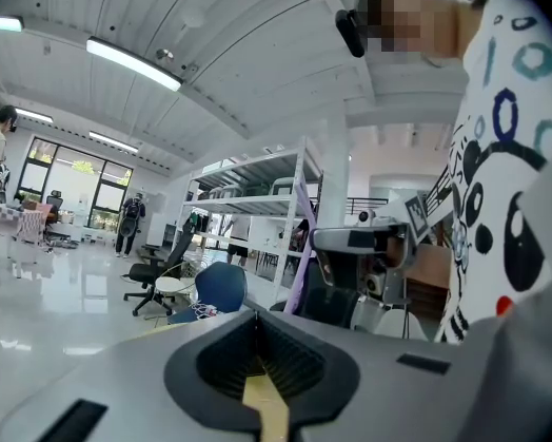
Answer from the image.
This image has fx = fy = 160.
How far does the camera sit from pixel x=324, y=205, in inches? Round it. approx. 63 inches
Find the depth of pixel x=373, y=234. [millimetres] approx. 181 millimetres
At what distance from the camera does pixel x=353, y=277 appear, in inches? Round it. approx. 9 inches
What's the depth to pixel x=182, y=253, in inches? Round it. approx. 64 inches
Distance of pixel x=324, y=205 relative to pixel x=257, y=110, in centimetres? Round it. approx. 184 centimetres
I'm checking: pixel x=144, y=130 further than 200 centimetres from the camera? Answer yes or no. yes
